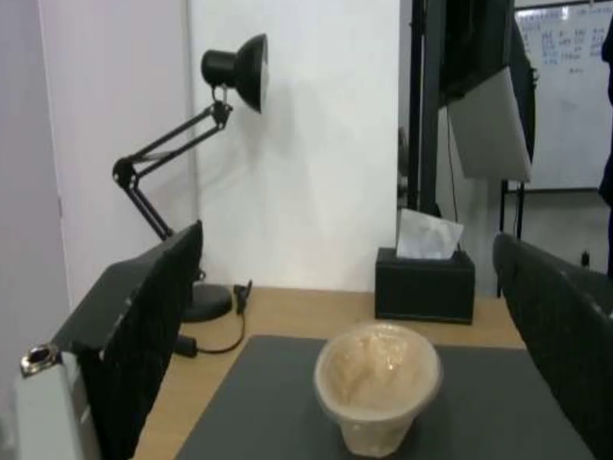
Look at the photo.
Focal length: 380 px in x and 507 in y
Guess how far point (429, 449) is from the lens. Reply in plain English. Maybe 44.7 cm.
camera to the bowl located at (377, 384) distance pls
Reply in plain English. Somewhere near 52.6 cm.
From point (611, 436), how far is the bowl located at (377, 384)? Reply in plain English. The distance is about 46.4 cm.
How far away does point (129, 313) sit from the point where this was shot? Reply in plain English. Depth: 9.4 cm.
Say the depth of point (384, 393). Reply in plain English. I'd say 50.9 cm.
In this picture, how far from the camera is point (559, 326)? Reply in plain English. Depth: 9.7 cm.
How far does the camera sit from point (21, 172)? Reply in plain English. I'd estimate 95.5 cm.
